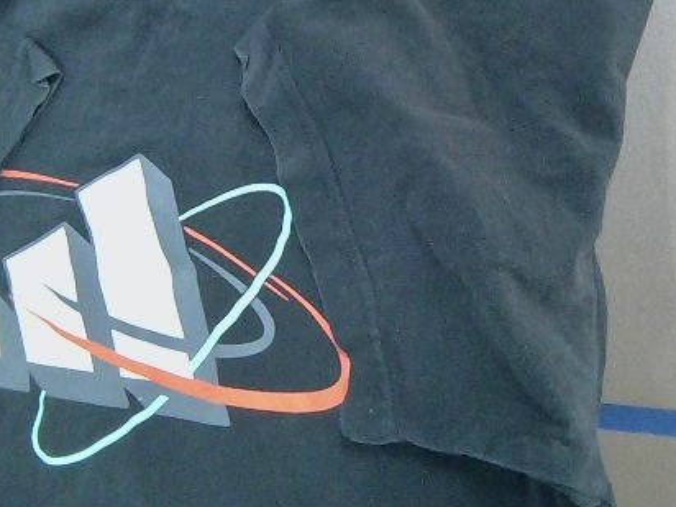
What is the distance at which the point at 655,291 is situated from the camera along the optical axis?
0.28 metres

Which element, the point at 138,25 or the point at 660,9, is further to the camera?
the point at 138,25

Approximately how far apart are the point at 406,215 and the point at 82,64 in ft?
0.61

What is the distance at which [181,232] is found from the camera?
13.80 inches

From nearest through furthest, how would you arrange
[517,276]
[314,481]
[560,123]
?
1. [517,276]
2. [560,123]
3. [314,481]

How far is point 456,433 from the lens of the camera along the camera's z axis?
0.28 m

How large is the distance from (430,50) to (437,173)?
2.32 inches

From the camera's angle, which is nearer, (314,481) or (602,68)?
(602,68)

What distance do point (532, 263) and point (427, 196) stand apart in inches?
1.89

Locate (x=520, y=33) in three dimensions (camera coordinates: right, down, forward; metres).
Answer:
(0.074, -0.090, 0.300)

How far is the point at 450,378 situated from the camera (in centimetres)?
28.4

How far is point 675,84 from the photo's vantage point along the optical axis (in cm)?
28.6

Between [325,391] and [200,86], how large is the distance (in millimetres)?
150

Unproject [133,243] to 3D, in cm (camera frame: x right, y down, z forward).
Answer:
(-9.3, -0.5, 35.8)

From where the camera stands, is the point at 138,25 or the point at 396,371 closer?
the point at 396,371

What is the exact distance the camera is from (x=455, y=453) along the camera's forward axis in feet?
0.92

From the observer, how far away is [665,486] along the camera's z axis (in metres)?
0.28

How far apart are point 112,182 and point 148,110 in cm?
3.8

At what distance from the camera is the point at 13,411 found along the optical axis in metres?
0.37

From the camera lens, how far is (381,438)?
29.9 cm

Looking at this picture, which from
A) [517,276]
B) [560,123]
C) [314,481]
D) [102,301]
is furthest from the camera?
[102,301]

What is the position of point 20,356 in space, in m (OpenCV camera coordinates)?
(-0.148, 0.048, 0.375)

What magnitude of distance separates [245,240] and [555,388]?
15.1 cm
